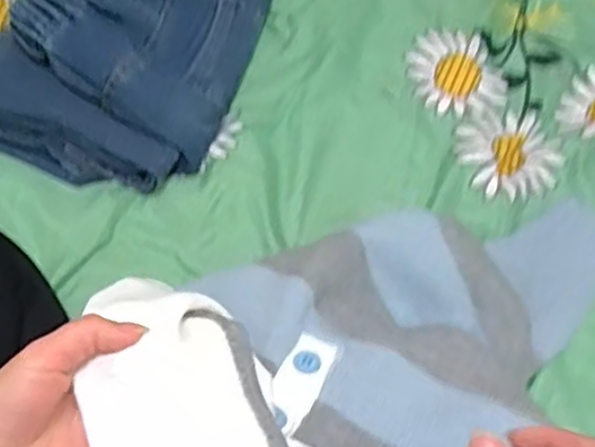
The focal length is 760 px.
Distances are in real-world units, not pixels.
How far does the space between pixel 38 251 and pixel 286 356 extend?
22.3 cm

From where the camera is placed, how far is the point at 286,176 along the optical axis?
670 mm

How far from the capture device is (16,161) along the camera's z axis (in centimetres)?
62.2

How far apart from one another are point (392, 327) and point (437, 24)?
366 millimetres

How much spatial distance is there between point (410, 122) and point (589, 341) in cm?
24.0

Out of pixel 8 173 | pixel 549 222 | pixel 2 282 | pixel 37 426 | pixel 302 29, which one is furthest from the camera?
pixel 302 29

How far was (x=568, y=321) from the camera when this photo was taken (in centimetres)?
62.7

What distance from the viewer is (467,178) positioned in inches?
27.61

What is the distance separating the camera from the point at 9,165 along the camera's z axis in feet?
2.029

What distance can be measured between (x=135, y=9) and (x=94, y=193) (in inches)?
7.18

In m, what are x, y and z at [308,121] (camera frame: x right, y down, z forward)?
(0.006, -0.090, 0.703)

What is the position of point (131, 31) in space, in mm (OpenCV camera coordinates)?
(-151, -172, 681)

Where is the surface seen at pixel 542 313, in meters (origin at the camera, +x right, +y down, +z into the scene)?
(0.185, 0.072, 0.631)

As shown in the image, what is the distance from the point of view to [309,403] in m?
0.487

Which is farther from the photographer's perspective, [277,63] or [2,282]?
[277,63]

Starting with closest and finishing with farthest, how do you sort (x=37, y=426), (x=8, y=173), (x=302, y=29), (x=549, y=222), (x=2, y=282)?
1. (x=37, y=426)
2. (x=2, y=282)
3. (x=8, y=173)
4. (x=549, y=222)
5. (x=302, y=29)

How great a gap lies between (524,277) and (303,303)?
21.9 cm

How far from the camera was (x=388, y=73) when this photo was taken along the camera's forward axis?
0.749m

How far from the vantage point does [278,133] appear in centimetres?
69.0

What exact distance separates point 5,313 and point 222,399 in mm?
157

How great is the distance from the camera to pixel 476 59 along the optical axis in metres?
0.772

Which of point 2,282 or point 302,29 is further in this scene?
point 302,29
